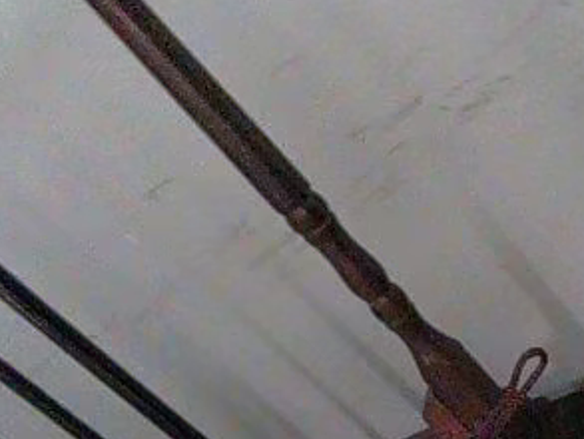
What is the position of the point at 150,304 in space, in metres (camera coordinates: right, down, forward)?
(-0.078, 0.049, 0.459)

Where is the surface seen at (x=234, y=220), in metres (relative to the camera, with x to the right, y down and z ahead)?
(-0.028, 0.001, 0.408)

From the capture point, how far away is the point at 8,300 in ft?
0.913

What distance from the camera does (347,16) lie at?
1.091 ft

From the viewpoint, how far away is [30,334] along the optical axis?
19.69 inches

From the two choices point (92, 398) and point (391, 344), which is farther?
point (92, 398)

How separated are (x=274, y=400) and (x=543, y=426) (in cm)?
21.9

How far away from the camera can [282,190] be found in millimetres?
238

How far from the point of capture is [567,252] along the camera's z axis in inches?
14.33

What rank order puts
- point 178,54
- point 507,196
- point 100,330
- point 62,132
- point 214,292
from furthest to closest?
1. point 100,330
2. point 214,292
3. point 62,132
4. point 507,196
5. point 178,54

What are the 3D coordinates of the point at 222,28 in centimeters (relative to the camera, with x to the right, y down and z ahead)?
(-2.8, -8.0, 35.2)

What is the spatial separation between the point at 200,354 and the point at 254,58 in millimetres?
192

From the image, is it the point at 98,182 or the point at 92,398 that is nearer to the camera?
the point at 98,182

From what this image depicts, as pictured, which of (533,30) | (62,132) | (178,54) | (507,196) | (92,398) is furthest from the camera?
(92,398)

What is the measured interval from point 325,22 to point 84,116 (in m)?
0.130

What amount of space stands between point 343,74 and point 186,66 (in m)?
0.131

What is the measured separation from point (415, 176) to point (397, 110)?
0.034m

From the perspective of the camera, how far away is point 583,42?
0.309 meters

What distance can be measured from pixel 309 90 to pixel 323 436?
233 millimetres

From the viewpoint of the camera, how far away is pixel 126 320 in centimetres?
47.2

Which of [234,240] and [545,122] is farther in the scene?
[234,240]

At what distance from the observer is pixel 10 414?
0.553m

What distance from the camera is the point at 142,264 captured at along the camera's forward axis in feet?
1.451
